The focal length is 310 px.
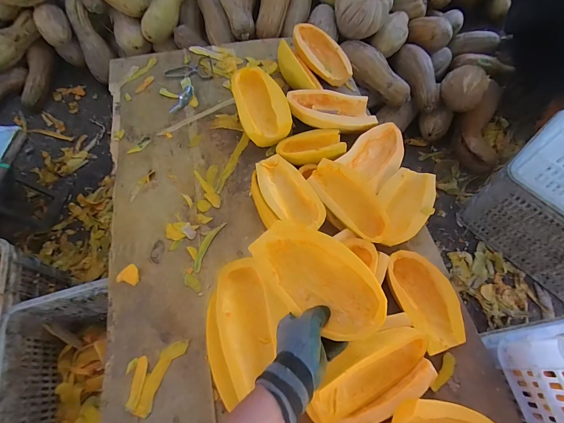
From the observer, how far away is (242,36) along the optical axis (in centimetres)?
107.2

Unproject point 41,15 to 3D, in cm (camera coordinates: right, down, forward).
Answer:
(-87.0, -70.8, 111.0)

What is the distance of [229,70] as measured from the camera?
0.89 m

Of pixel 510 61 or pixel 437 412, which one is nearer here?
pixel 437 412

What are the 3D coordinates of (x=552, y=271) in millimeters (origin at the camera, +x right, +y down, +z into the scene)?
(806, 177, 915)

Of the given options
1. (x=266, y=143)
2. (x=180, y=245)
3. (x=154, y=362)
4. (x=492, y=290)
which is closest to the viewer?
(x=154, y=362)

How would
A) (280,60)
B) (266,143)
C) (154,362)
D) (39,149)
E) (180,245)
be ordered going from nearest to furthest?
(154,362) → (180,245) → (266,143) → (280,60) → (39,149)

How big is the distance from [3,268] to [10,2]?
94.8cm

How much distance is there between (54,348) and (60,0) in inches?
47.65

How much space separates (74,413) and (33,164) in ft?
2.77

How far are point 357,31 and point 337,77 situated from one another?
0.32 m

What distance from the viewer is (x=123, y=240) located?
0.67 metres

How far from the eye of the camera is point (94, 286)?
708 mm

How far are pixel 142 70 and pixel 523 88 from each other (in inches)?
51.20

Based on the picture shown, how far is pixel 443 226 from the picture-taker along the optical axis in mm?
1060

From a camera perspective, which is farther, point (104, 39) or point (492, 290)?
point (104, 39)

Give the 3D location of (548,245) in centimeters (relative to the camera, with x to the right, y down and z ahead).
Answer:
(75.8, 9.6, 87.4)

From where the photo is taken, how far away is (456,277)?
98.4 centimetres

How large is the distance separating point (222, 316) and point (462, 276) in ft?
2.69

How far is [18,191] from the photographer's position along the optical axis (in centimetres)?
103.9

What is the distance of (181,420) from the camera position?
533 mm

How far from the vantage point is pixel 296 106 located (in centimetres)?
76.3

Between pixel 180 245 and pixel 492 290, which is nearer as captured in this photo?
pixel 180 245
